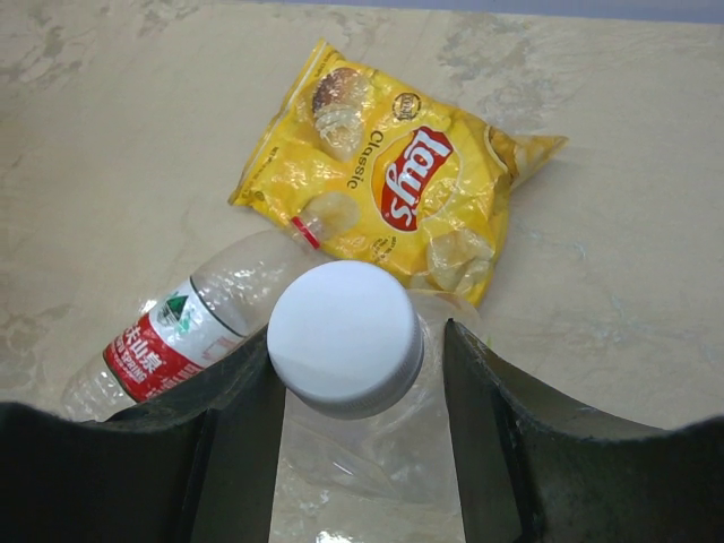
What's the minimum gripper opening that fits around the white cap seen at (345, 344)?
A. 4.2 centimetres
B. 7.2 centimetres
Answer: A. 4.2 centimetres
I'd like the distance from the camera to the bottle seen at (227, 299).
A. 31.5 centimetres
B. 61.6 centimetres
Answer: A. 31.5 centimetres
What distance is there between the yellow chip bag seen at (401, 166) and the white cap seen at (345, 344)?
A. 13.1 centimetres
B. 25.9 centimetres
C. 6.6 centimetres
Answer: B. 25.9 centimetres
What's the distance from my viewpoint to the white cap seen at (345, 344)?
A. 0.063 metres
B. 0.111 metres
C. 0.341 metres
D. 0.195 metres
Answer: B. 0.111 metres
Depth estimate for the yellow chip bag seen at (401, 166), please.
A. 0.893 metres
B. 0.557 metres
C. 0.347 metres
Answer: C. 0.347 metres
